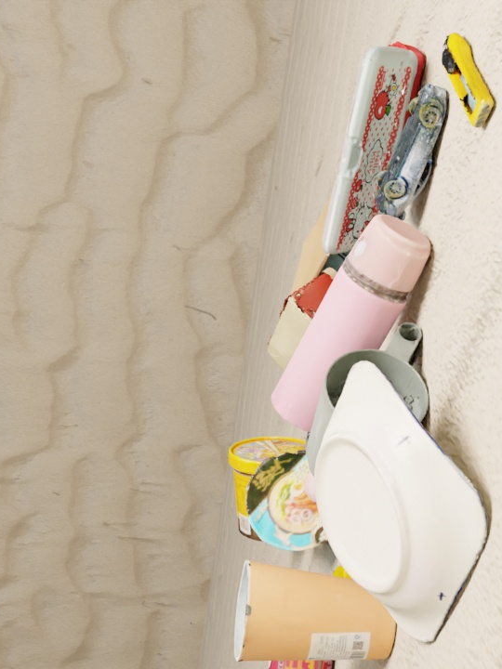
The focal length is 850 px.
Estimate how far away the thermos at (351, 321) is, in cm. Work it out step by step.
Opposite edges: (410, 224), (291, 423)
True size across the line of sight ≈ 20.6 cm
Apparent size = √((410 - 291)² + (423 - 224)²) = 232 px
Depth = focal length · true size / apparent size = 850 · 20.6 / 232 = 75.5 cm
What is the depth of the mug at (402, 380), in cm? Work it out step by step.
Opposite edges: (416, 324), (312, 473)
True size across the line of sight ≈ 15.1 cm
Apparent size = √((416 - 312)² + (473 - 324)²) = 182 px
Depth = focal length · true size / apparent size = 850 · 15.1 / 182 = 70.5 cm
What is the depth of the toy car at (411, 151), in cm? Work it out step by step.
Opposite edges: (441, 87), (389, 214)
True size across the line of sight ≈ 12.2 cm
Apparent size = √((441 - 389)² + (214 - 87)²) = 137 px
Depth = focal length · true size / apparent size = 850 · 12.2 / 137 = 75.7 cm
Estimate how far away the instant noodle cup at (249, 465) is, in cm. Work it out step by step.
Opposite edges: (294, 438), (242, 534)
True size across the line of sight ≈ 14.8 cm
Apparent size = √((294 - 242)² + (534 - 438)²) = 109 px
Depth = focal length · true size / apparent size = 850 · 14.8 / 109 = 115.4 cm
